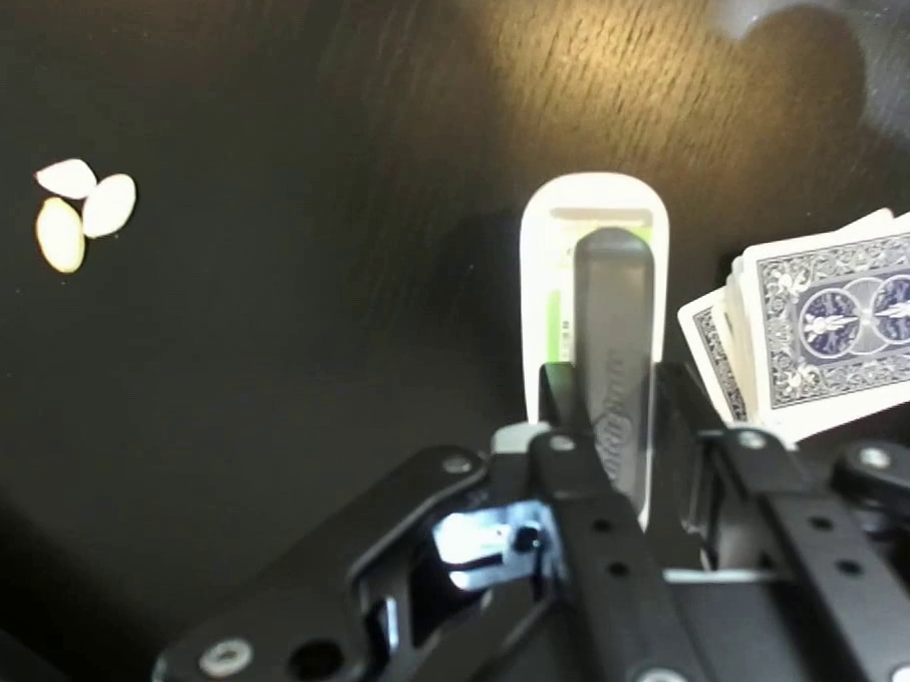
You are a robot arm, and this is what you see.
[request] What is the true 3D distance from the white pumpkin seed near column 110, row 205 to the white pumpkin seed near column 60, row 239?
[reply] 1.9 centimetres
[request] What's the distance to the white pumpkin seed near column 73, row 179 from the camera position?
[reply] 22.8 centimetres
